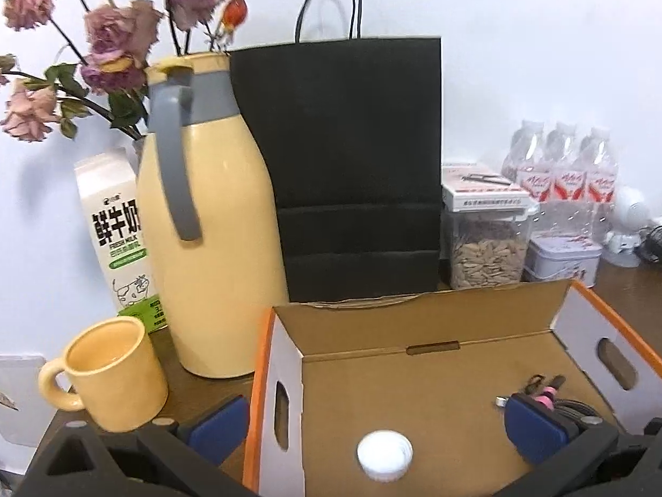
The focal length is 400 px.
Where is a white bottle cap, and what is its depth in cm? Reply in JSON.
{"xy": [384, 456], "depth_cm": 28.4}
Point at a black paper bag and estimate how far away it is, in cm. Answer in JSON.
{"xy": [354, 171], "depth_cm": 45.0}
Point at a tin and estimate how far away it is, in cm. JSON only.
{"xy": [563, 259], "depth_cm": 50.4}
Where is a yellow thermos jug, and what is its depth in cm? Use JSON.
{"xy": [203, 240], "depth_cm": 31.5}
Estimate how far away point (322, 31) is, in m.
0.451
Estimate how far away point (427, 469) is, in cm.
29.3
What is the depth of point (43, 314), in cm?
59.7
